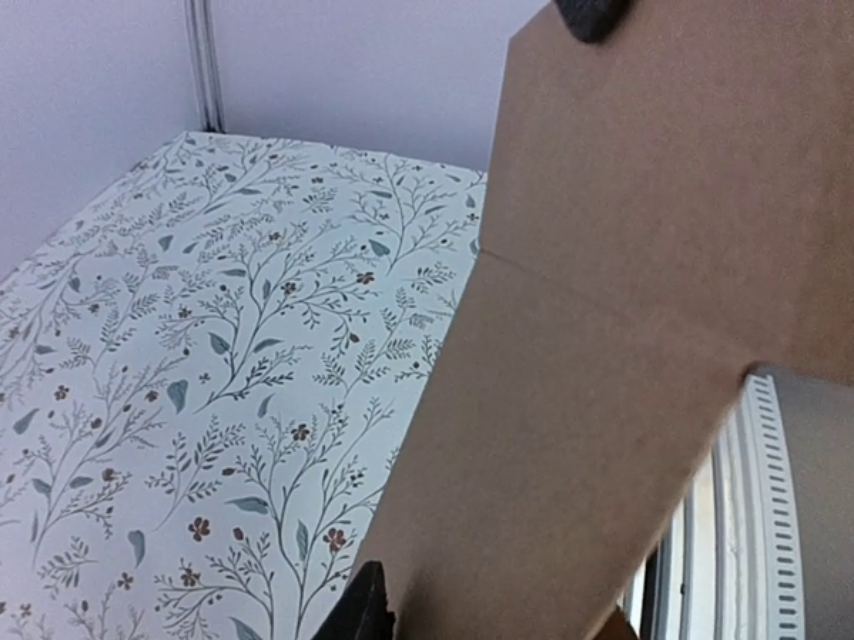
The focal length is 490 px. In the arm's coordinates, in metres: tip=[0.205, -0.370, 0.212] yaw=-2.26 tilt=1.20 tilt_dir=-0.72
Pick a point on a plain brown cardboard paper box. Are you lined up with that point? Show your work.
Plain brown cardboard paper box: pixel (699, 207)
Going straight down, the gripper lands at: (453, 585)
Gap right in the picture ~ 0.015 m
Gap up in the picture ~ 0.011 m
Picture right, in the arm's axes = (cos(yaw), sin(yaw)) = (cos(-2.26), sin(-2.26)) = (-0.636, -0.772)
Picture up, in the arm's axes = (-sin(yaw), cos(yaw)) = (0.772, -0.636)
Move = gap right * picture right + gap up * picture up = 0.015 * (-0.636, -0.772) + 0.011 * (0.772, -0.636) = (-0.001, -0.019) m
New position = tip + move = (0.205, -0.370) + (-0.001, -0.019) = (0.204, -0.389) m
Distance to move = sqrt((-0.001)**2 + (-0.019)**2) = 0.019 m
Lined up (within 0.02 m)? 0.019 < 0.02, so yes
